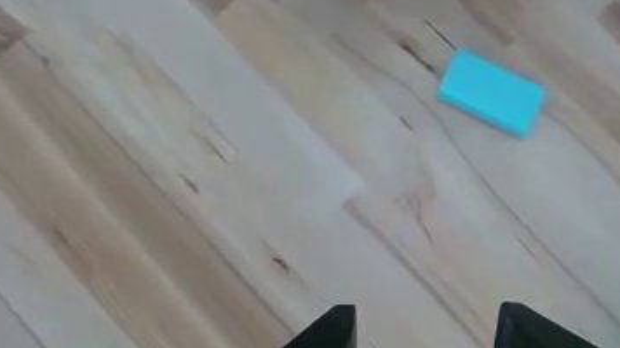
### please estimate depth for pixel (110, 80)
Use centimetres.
39.9 cm

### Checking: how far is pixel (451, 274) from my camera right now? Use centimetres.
33.8 cm

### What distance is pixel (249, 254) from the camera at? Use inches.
14.2 in

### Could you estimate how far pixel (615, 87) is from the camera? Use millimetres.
344 mm

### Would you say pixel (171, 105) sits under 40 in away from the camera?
yes

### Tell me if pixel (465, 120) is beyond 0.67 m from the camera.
no

